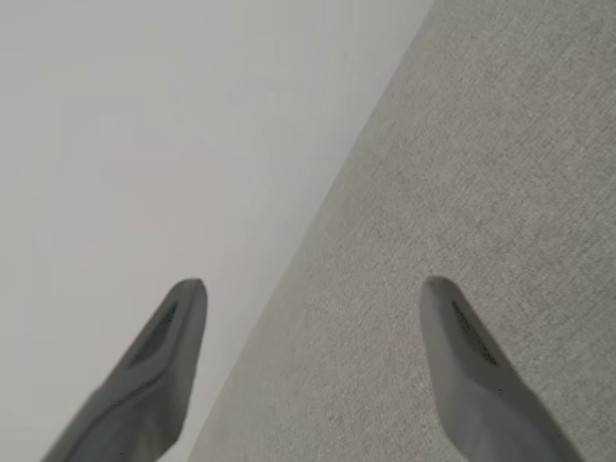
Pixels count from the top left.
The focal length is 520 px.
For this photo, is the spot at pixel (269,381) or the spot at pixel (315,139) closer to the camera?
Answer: the spot at pixel (269,381)
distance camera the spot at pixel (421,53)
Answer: 354 millimeters
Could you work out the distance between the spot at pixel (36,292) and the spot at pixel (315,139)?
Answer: 438 millimeters
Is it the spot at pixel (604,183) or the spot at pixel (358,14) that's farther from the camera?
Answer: the spot at pixel (358,14)
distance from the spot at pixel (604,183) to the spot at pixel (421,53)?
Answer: 205 millimeters
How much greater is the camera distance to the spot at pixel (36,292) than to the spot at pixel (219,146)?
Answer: 100 millimeters
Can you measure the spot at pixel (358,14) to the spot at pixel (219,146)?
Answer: 217 millimeters
